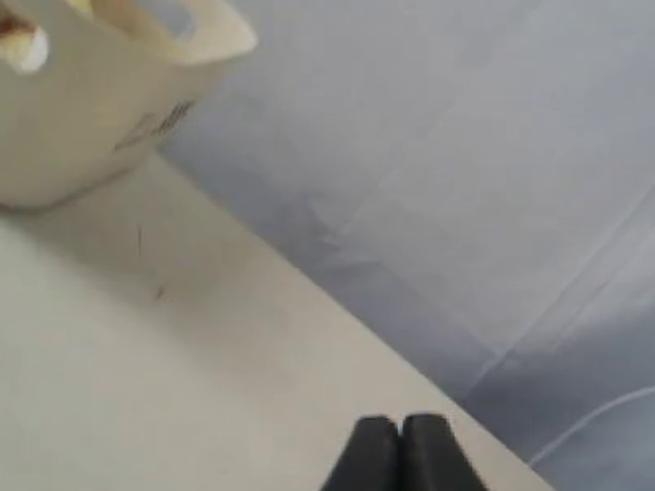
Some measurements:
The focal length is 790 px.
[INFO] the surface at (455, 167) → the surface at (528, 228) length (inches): 3.8
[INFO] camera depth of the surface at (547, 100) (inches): 29.2
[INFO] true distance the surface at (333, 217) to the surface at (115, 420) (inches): 17.2
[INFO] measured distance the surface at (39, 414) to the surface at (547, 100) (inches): 20.9
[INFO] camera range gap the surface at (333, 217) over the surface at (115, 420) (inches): 15.8
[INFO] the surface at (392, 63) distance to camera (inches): 30.4
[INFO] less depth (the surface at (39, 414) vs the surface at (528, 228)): surface at (39, 414)
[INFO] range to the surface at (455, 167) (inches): 31.0
